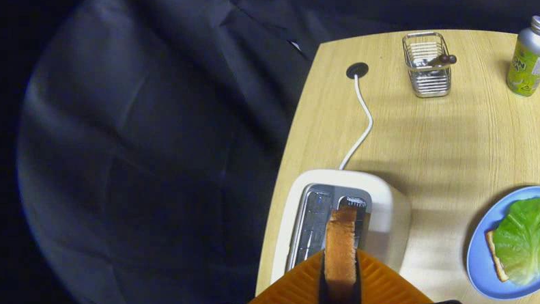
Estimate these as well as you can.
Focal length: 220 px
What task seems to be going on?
The gripper seems to be handling bread at the toaster to make a sandwich.
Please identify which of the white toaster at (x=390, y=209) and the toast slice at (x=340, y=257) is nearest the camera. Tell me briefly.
the toast slice
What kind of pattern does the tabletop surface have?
light wood grain
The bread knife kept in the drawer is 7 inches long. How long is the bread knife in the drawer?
The bread knife in the drawer is 7 inches long.
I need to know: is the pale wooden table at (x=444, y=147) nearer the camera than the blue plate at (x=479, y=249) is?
No
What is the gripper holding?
a slice of bread
